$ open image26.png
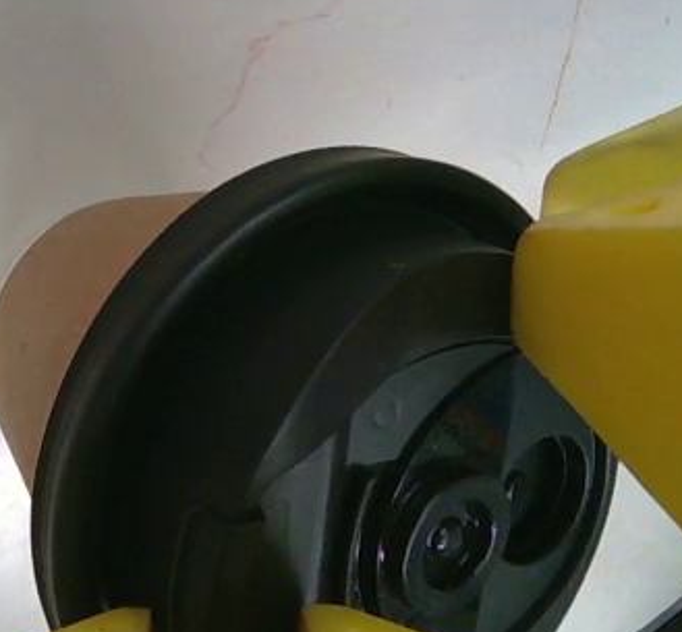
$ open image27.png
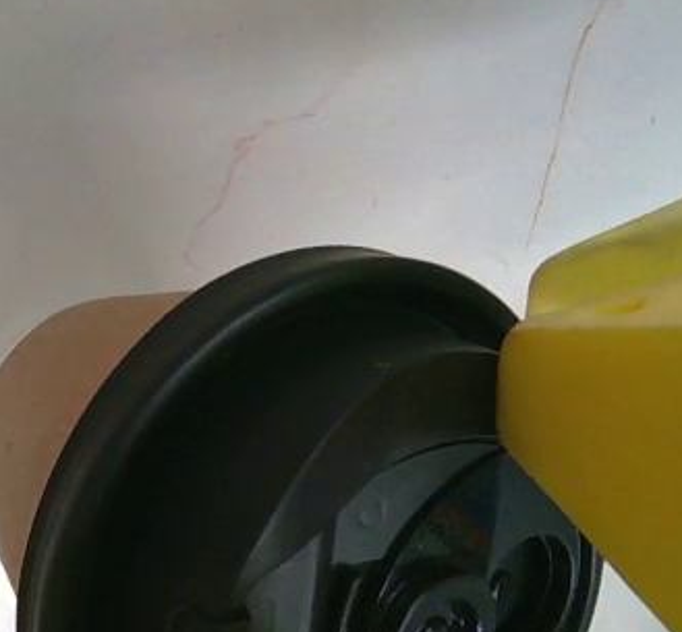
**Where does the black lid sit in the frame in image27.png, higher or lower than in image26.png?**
lower

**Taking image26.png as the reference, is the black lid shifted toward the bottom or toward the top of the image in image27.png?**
toward the bottom

